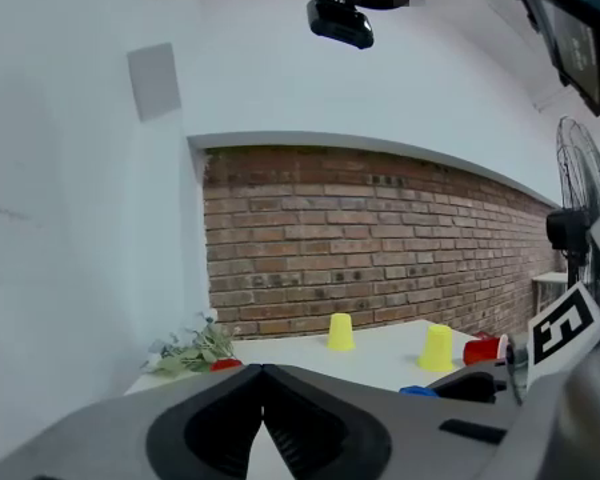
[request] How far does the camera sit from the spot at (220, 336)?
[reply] 38.9 centimetres
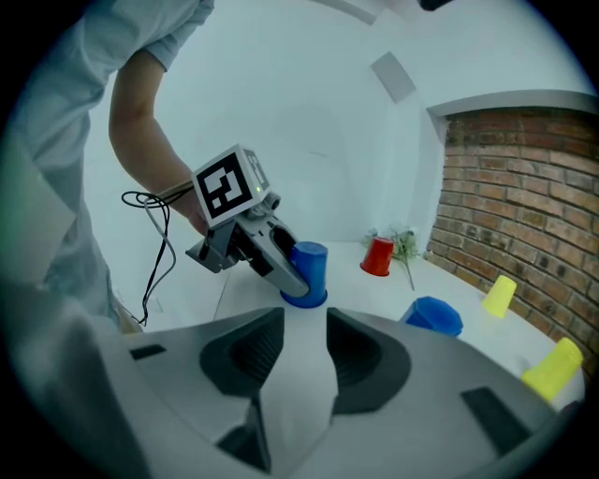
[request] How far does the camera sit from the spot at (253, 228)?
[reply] 15.1 centimetres
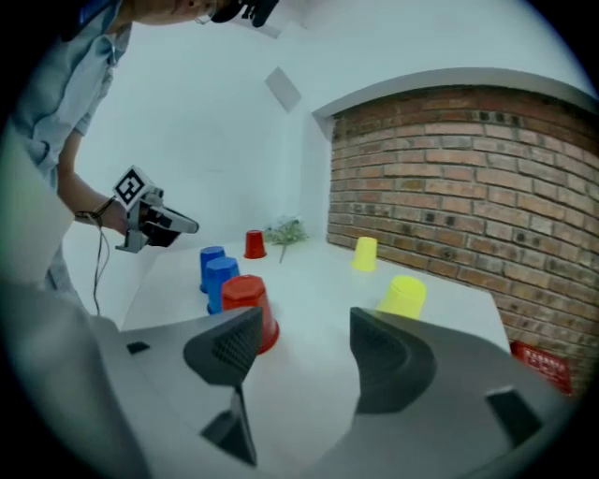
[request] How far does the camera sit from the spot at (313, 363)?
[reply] 12.4 centimetres
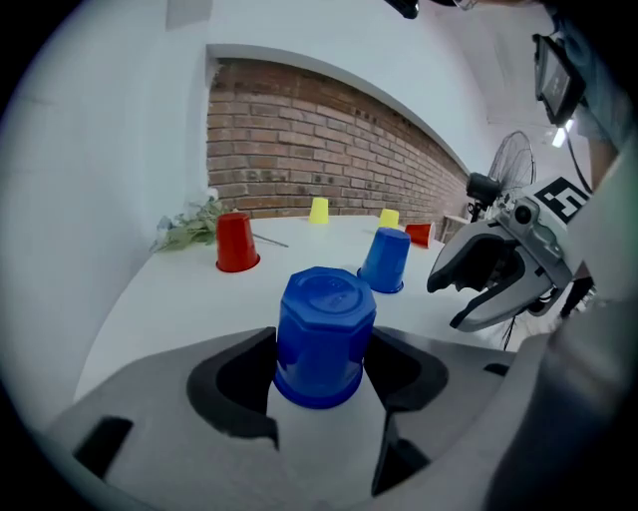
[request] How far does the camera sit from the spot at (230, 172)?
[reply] 52.9 centimetres
